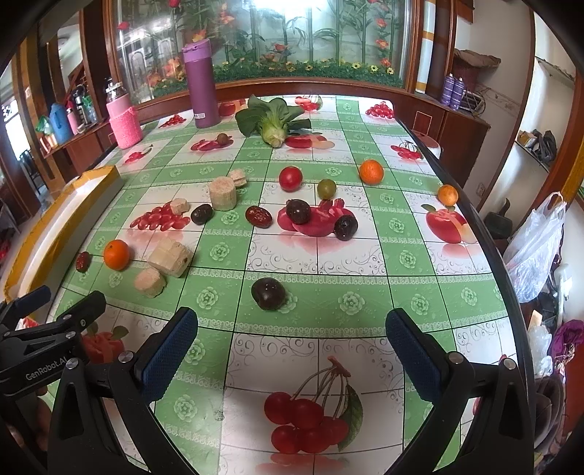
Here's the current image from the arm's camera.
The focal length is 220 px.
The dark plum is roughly 25 mm across.
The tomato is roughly 31 mm across.
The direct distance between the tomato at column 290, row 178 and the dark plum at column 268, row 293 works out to 152 mm.
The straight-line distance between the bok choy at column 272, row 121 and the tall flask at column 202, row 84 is 216 mm.
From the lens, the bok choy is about 350 mm away.
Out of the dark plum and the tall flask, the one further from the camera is the tall flask.
